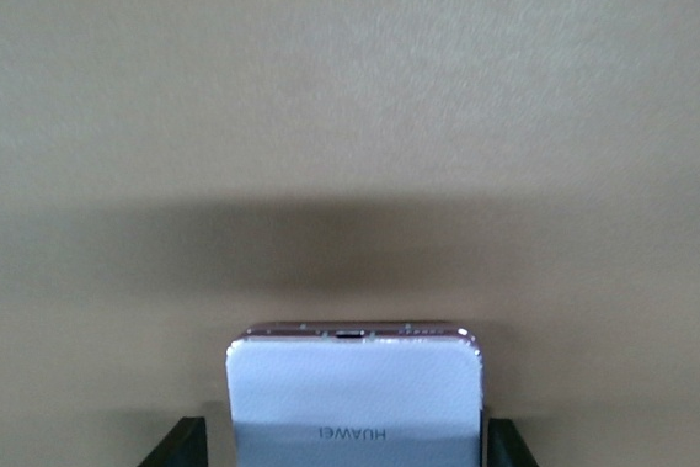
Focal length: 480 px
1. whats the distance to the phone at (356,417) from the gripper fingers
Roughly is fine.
Approx. 0.03 metres
